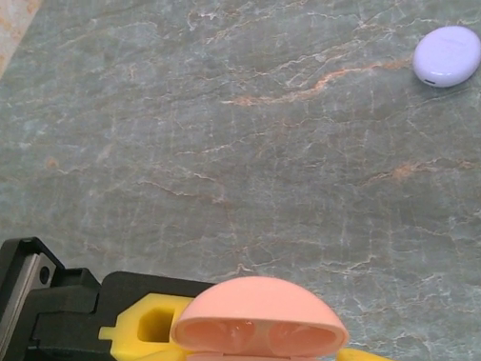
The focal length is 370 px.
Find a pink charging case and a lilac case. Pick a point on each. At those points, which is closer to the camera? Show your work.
Pink charging case: at (259, 329), depth ≈ 10.0 cm
Lilac case: at (447, 55), depth ≈ 28.6 cm
Depths: 10.0 < 28.6
Closer to the camera: pink charging case
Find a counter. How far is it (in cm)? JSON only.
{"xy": [236, 143], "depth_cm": 35.1}
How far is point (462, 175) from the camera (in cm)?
27.7
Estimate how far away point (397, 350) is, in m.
0.260
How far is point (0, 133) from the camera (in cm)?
47.6
